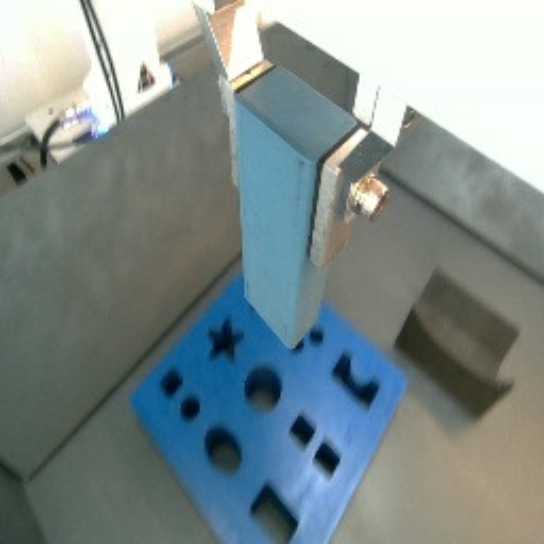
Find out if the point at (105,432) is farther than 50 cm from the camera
no

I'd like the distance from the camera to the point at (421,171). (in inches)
23.4 in

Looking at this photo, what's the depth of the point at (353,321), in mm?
477 mm

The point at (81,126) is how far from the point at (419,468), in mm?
669 mm

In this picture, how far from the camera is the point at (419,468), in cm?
38.4 cm

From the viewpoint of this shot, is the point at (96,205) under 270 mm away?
no

